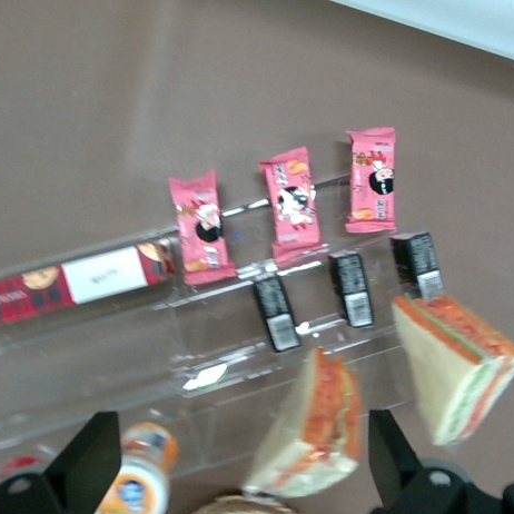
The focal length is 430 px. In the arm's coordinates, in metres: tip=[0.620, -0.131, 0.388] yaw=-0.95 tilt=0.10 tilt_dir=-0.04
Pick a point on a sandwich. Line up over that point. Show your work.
Sandwich: pixel (316, 433)
Spot straight below the gripper: (250, 295)
Offset right in the image ≈ 0.048 m
Offset up in the image ≈ -0.077 m
Image right, in the arm's axes = (cos(yaw), sin(yaw)) = (cos(-0.95), sin(-0.95)) = (0.582, -0.813)
Image up, in the arm's axes = (-sin(yaw), cos(yaw)) = (0.813, 0.582)
Move = offset right * image right + offset up * image up = 0.048 * (0.582, -0.813) + (-0.077) * (0.813, 0.582) = (-0.035, -0.084) m
Goal = tip + move = (0.620, -0.131) + (-0.035, -0.084) = (0.585, -0.215) m
Distance to move = sqrt((-0.035)^2 + (-0.084)^2) = 0.091 m
Already lined up (within 0.02 m)? 0.091 >= 0.02, so no
